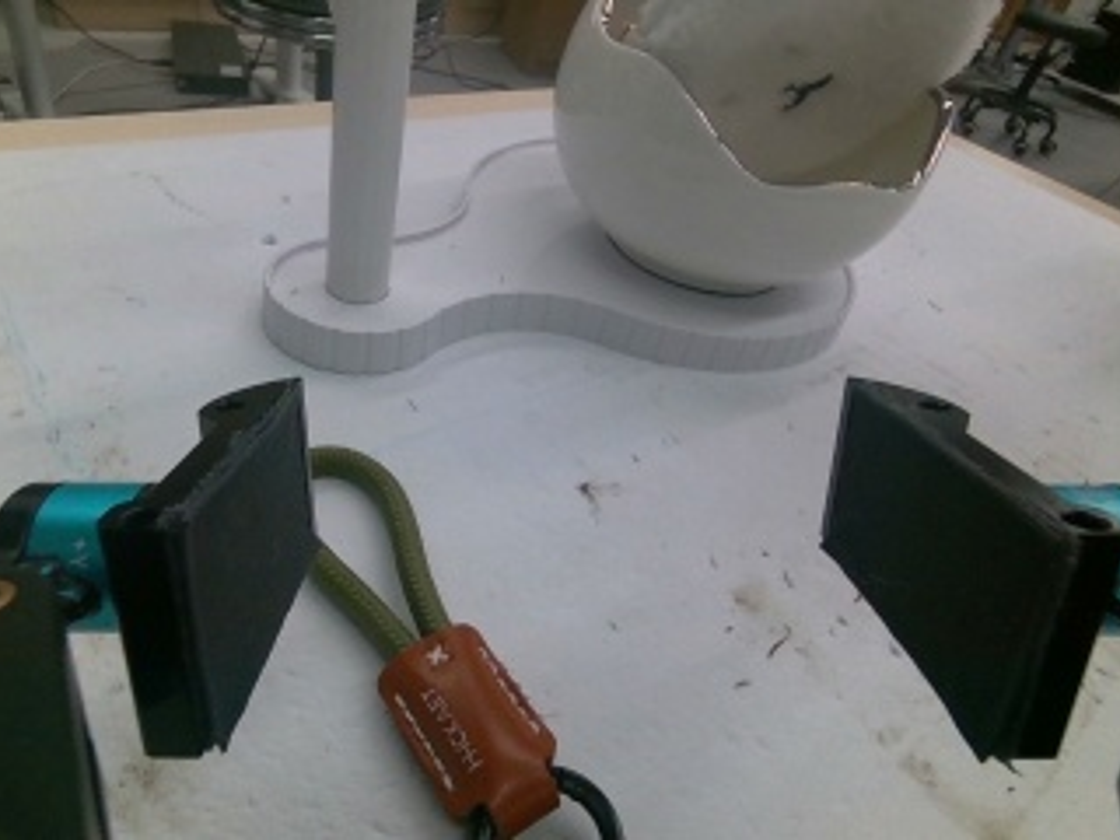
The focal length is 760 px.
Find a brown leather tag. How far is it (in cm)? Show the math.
Position in the image: (474, 733)
Edge pixels: (425, 766), (524, 700)
Span in the image = √((524 - 425)² + (766 - 700)²) = 119 px
Actual span ≈ 2.3 cm
Depth = focal length × actual span / span in the image = 760 × 2.3 / 119 = 14.7 cm
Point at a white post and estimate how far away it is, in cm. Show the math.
Position in the image: (358, 190)
Edge pixels: (335, 151), (402, 152)
Span in the image = √((402 - 335)² + (152 - 151)²) = 67 px
Actual span ≈ 1.9 cm
Depth = focal length × actual span / span in the image = 760 × 1.9 / 67 = 21.6 cm
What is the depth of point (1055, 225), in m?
0.468
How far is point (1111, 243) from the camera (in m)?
0.465
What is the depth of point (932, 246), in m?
0.404
